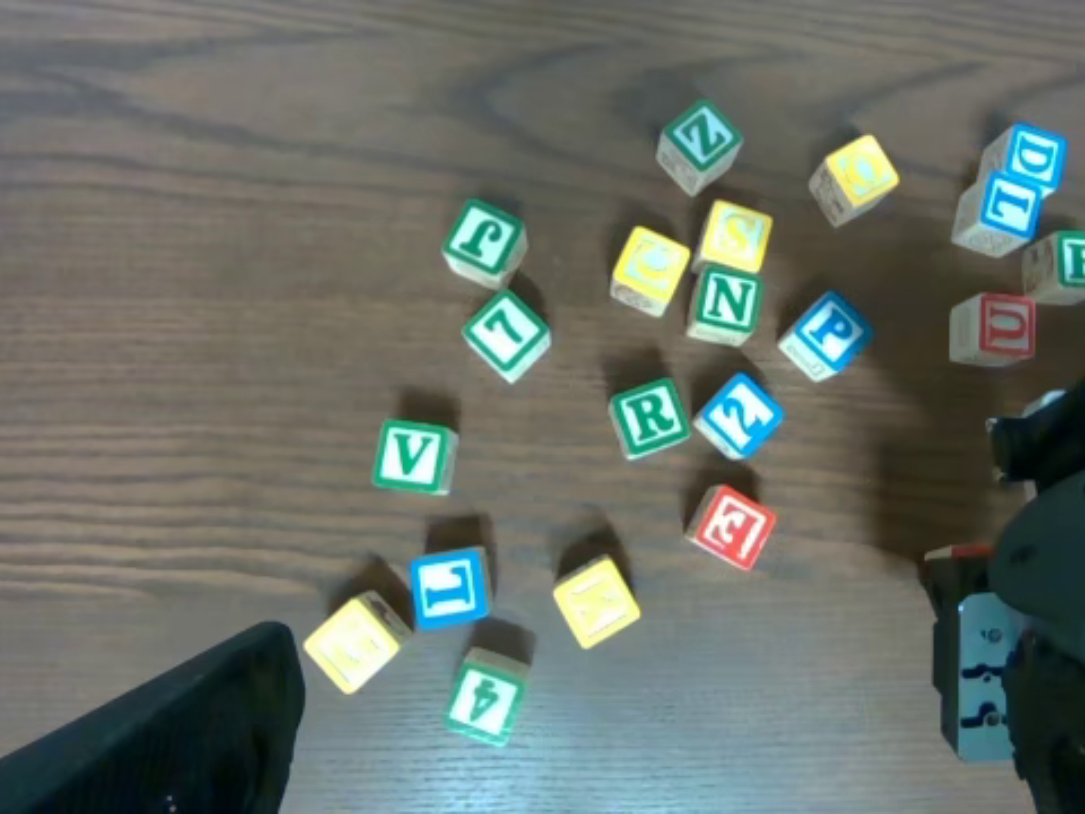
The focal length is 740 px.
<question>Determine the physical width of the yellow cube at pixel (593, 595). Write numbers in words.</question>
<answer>three centimetres</answer>
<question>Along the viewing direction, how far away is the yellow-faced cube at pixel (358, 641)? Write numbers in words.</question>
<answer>thirty-two centimetres</answer>
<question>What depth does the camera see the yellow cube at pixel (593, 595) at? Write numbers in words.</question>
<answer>thirty-three centimetres</answer>
